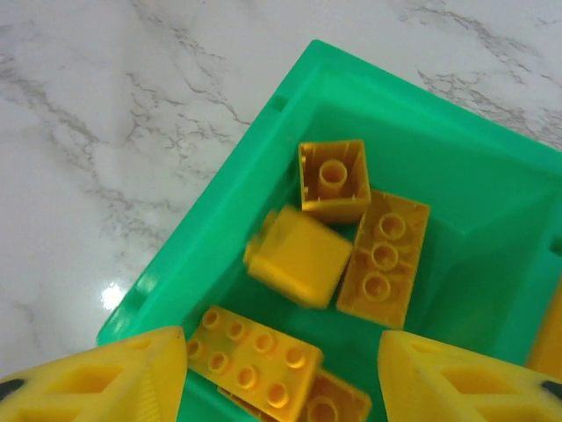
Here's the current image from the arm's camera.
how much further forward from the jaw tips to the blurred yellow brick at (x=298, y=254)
6.9 centimetres

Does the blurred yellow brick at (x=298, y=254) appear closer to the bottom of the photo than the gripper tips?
no

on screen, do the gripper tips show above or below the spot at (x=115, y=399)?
above

